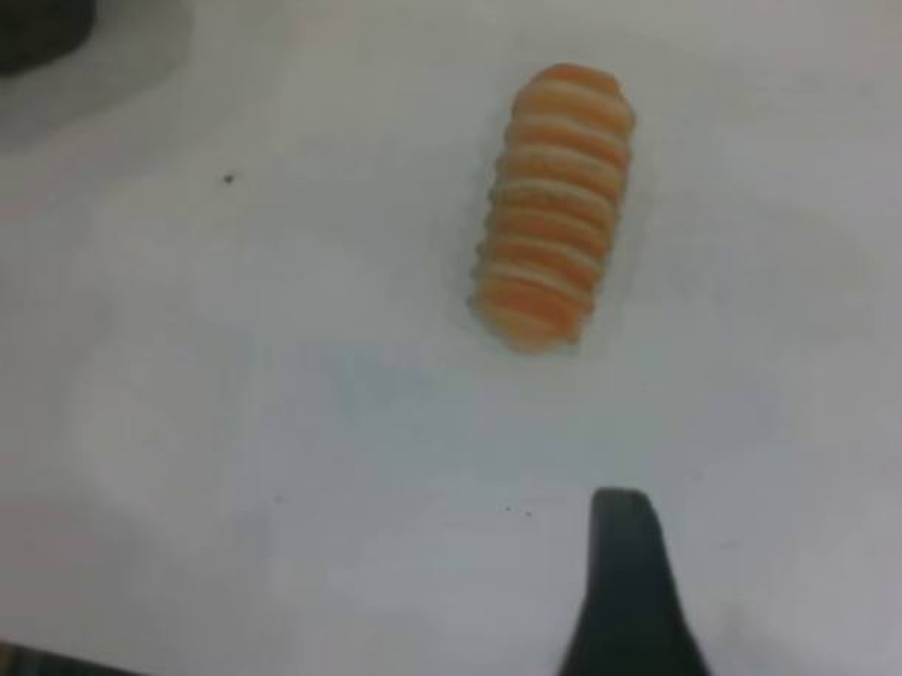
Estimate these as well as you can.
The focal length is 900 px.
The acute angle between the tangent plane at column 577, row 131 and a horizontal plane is 11°.
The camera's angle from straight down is 19°.
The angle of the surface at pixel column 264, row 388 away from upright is 90°.
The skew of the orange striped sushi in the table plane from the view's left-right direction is 77°.
